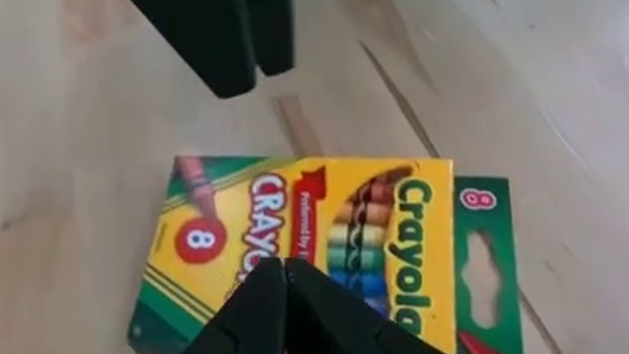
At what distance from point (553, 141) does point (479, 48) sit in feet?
0.161

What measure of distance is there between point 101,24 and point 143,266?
142 mm

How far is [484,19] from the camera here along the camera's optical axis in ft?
0.718

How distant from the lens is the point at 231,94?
0.141m

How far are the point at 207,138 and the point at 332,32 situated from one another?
7.2 cm

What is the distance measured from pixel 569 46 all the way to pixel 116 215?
18.0 cm

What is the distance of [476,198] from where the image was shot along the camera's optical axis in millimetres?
176

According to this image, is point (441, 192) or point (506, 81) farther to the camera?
point (506, 81)

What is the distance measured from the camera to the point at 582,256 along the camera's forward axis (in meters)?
0.162

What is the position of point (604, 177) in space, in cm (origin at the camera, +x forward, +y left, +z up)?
(17.5, -9.0, -0.1)

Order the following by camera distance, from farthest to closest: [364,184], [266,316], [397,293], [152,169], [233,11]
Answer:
[152,169] > [364,184] > [397,293] > [233,11] > [266,316]

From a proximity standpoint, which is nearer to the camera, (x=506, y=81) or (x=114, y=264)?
(x=114, y=264)

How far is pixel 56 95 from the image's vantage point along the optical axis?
0.230 m

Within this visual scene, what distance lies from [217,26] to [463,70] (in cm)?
11.0

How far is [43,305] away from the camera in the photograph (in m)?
0.172

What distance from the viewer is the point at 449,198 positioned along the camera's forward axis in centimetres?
16.6

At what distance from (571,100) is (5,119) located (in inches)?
9.24

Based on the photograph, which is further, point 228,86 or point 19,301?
point 19,301

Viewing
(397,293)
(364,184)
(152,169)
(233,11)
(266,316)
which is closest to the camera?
(266,316)

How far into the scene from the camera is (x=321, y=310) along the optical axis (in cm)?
8.2

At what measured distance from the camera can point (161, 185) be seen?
0.194 metres

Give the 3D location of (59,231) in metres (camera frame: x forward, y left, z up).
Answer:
(0.189, 0.099, -0.021)

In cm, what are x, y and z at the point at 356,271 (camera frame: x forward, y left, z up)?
(15.5, -1.2, -2.8)
